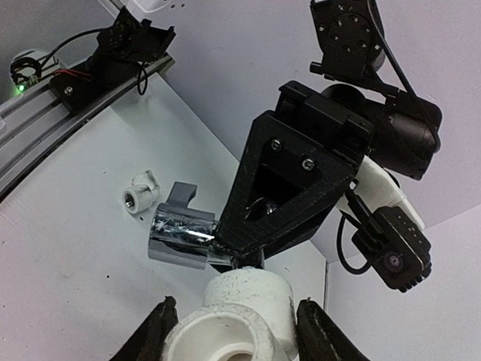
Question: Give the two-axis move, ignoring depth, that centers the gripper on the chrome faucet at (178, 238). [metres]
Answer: To aim the arm at the chrome faucet at (178, 238), jog it 0.029 meters left and 0.006 meters up.

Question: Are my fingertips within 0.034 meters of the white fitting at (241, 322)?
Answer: Yes.

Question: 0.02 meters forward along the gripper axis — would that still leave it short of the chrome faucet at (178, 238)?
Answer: Yes.

